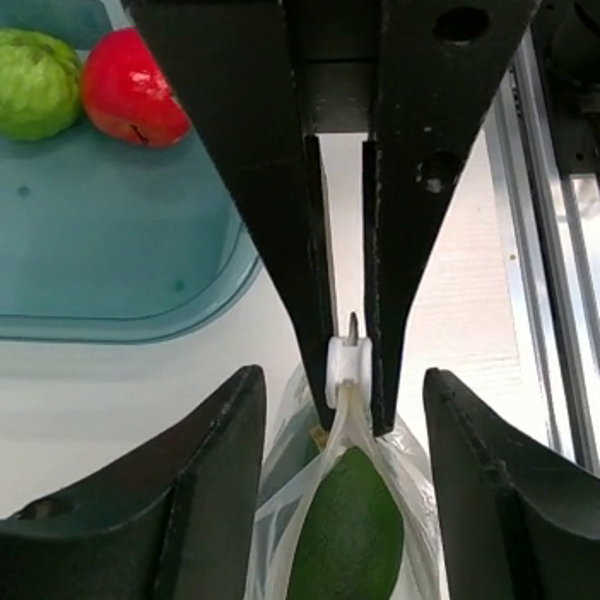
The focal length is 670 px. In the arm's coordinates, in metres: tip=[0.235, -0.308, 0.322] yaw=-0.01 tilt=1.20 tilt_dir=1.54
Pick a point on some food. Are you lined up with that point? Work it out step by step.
Food: at (23, 72)
Going straight down, the gripper lands at: (349, 388)
Offset right in the picture ~ -0.200 m
Offset up in the picture ~ 0.246 m
Picture right, in the arm's axes = (cos(yaw), sin(yaw)) = (cos(-0.01), sin(-0.01)) = (1.000, -0.010)
Picture up, in the arm's axes = (-sin(yaw), cos(yaw)) = (0.010, 1.000)
Move = offset right * picture right + offset up * picture up = -0.200 * (1.000, -0.010) + 0.246 * (0.010, 1.000) = (-0.198, 0.248) m
Goal = tip + move = (0.235, -0.308) + (-0.198, 0.248) = (0.037, -0.060) m
Length of the move = sqrt((-0.198)**2 + 0.248**2) = 0.317 m
Lined up (within 0.02 m)? 0.317 >= 0.02, so no
